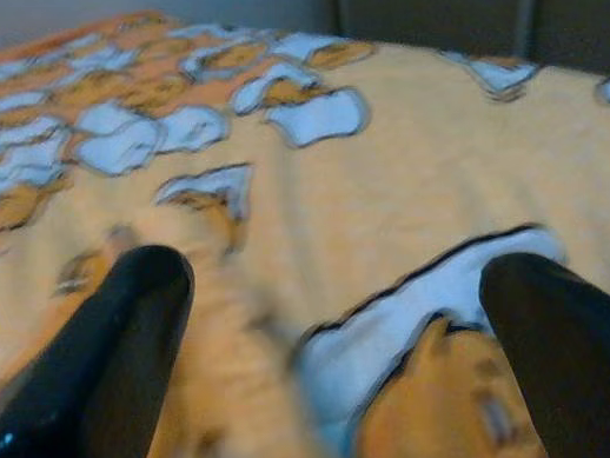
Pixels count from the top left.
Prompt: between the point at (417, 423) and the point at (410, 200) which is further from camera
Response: The point at (410, 200)

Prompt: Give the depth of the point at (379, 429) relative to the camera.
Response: 257 millimeters

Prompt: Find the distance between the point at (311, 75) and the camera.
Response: 614 millimeters

